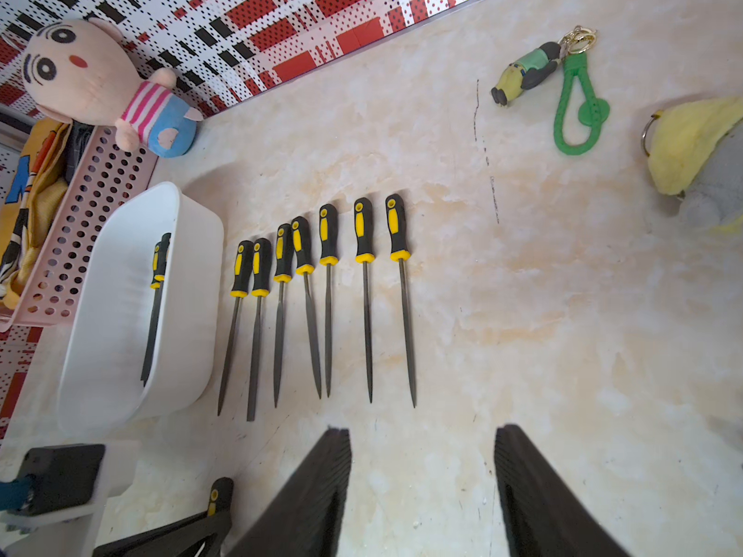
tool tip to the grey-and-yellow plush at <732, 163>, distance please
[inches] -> about 8.1 in
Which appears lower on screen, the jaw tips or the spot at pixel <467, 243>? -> the jaw tips
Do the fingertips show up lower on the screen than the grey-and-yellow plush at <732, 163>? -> yes
